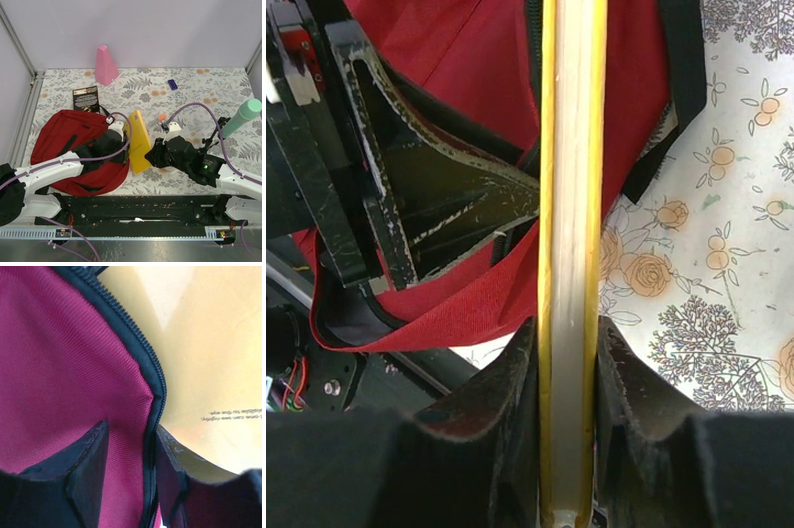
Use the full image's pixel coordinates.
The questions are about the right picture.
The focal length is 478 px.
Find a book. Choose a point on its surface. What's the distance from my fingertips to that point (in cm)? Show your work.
Where the fingertips would meet: at (568, 328), depth ≈ 14.9 cm
Book: at (571, 165), depth ≈ 10.1 cm
Forward = object depth - fingertip depth = 10.1 - 14.9 = -4.8 cm
Right of the fingertips ≈ 0.1 cm
Down from the fingertips ≈ -4.0 cm
Distance = √(forward² + right² + down²) = √((-4.8)² + 0.1² + (-4.0)²) = 6.2 cm
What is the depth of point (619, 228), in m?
0.305
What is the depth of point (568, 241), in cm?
10.4
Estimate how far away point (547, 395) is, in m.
0.108
